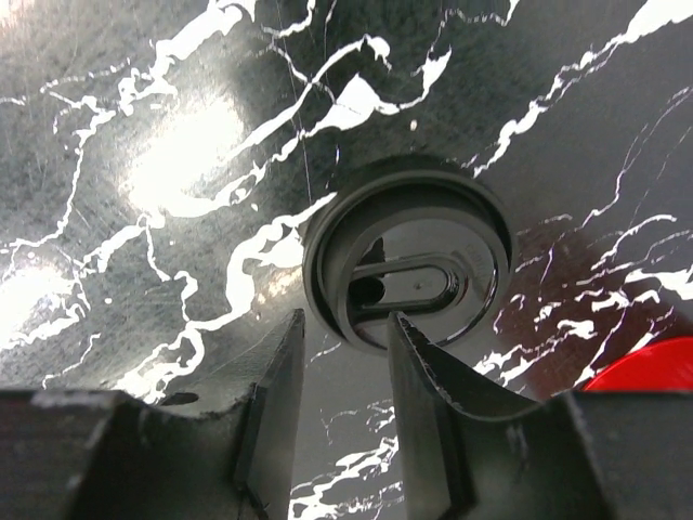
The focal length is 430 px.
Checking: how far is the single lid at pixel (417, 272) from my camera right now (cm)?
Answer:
I'd say 15.5 cm.
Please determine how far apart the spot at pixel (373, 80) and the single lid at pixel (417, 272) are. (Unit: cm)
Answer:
~6.9 cm
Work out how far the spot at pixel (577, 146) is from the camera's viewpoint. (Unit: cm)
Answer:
Roughly 16.4 cm from the viewpoint.
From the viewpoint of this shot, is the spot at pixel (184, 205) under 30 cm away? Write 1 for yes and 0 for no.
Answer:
1
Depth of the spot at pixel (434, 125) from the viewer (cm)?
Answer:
Somewhere near 15.4 cm.
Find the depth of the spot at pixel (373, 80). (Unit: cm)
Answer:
It's roughly 14.4 cm from the lens.
